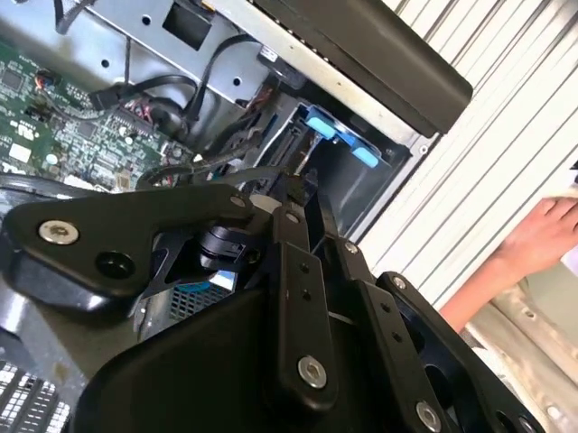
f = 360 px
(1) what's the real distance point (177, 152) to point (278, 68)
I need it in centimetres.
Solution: 15.8 centimetres.
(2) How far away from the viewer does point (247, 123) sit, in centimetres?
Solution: 24.2 centimetres.
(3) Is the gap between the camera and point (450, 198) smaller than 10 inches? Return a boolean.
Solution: False
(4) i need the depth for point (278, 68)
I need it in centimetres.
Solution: 19.0 centimetres.
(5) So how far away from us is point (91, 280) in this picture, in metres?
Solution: 0.063 metres.
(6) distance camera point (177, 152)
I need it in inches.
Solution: 12.4 inches.
